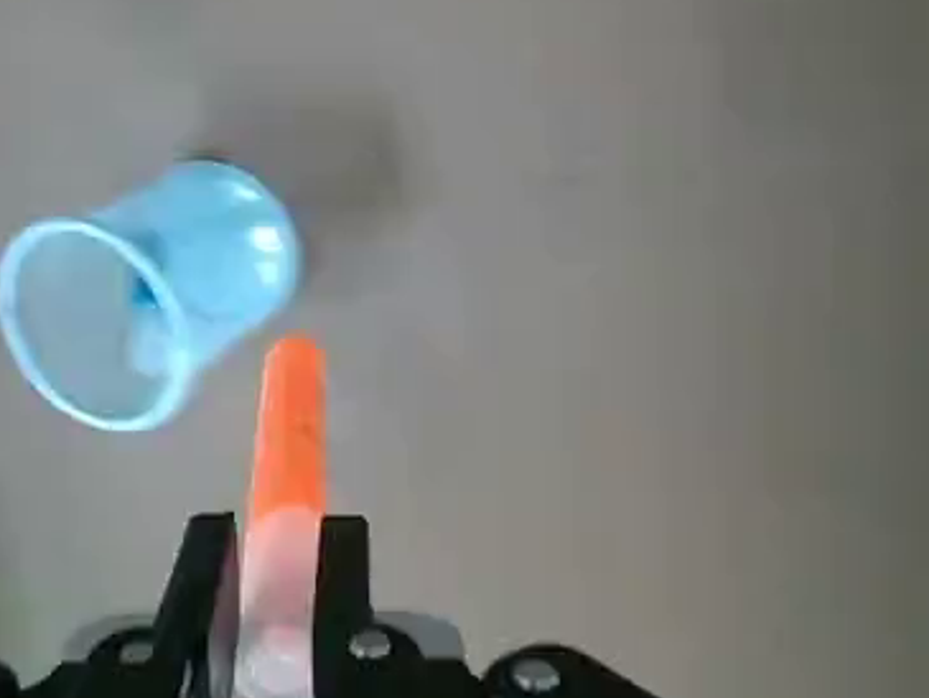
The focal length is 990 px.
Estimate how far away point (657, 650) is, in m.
0.43
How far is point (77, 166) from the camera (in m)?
0.48
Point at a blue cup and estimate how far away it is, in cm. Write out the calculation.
Position in the image: (90, 322)
Edge pixels: (15, 358), (299, 241)
Size in pixels = √((299 − 15)² + (358 − 241)²) = 307 px
Actual size ≈ 13.0 cm
Depth = focal length × actual size ÷ size in pixels = 990 × 13.0 ÷ 307 = 41.9 cm
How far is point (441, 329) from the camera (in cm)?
42.8
